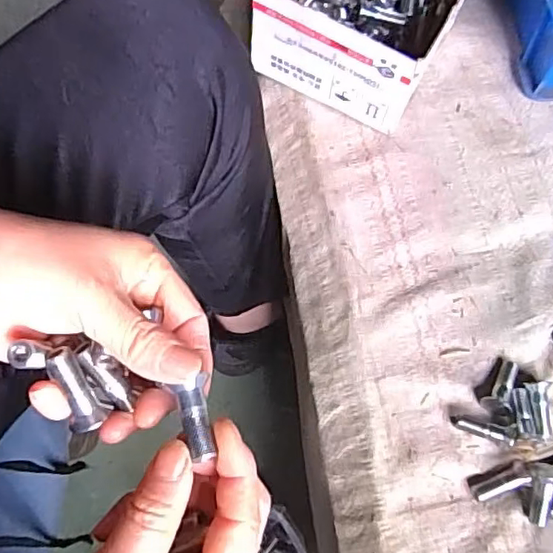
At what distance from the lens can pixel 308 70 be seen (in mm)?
443

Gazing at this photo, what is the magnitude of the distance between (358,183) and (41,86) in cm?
22.5

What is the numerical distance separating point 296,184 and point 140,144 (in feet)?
0.481

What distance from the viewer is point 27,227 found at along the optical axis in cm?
23.6

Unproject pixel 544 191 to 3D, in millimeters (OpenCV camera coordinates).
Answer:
(207, -66, 446)

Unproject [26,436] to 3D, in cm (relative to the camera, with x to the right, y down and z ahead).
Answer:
(-20.3, 13.1, 47.9)

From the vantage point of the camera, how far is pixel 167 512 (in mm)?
220

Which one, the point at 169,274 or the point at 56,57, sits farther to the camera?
the point at 56,57

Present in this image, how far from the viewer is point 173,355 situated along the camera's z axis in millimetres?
232

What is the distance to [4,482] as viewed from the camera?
0.471 meters

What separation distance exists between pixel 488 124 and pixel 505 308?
0.157 metres

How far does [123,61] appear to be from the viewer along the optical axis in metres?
0.310

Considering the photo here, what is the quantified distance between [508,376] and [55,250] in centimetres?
28.8

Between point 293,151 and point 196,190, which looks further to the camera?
point 293,151

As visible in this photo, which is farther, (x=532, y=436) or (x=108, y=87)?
(x=532, y=436)

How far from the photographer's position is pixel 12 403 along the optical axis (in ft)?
1.327

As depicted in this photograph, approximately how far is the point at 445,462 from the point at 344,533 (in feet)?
0.256

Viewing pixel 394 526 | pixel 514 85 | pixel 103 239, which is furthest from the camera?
pixel 514 85

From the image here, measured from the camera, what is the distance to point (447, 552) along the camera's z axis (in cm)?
34.4

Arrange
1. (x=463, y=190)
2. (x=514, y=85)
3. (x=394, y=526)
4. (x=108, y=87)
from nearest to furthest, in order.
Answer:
(x=108, y=87) < (x=394, y=526) < (x=463, y=190) < (x=514, y=85)

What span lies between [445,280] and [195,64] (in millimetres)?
225

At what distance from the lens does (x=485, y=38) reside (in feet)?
1.673

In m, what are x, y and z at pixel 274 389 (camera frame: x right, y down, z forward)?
(-0.002, 0.135, 0.695)
